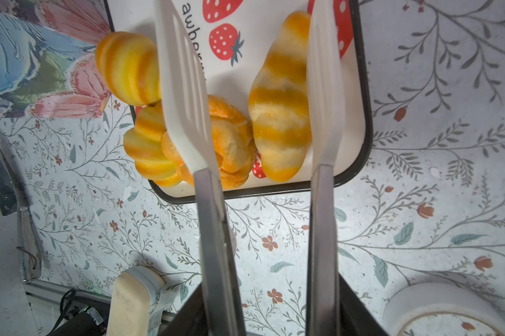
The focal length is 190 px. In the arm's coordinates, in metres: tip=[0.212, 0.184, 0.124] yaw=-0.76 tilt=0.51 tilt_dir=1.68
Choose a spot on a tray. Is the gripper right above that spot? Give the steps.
Tray: pixel (229, 78)
Going straight down, the gripper lands at: (314, 205)
Error right in the image ≈ -0.092 m
Error up in the image ≈ 0.121 m
Image right, in the arm's axes = (cos(yaw), sin(yaw)) = (cos(-0.76), sin(-0.76)) = (0.725, -0.689)
Image up, in the arm's axes = (-sin(yaw), cos(yaw)) = (0.689, 0.725)
Move = error right × image right + error up × image up = -0.092 × (0.725, -0.689) + 0.121 × (0.689, 0.725) = (0.017, 0.151) m
New position = tip + move = (0.212, 0.184) + (0.017, 0.151) = (0.229, 0.335) m
Length of the move = √(0.017² + 0.151²) = 0.152 m
Lined up (within 0.02 m)? 0.152 ≥ 0.02, so no
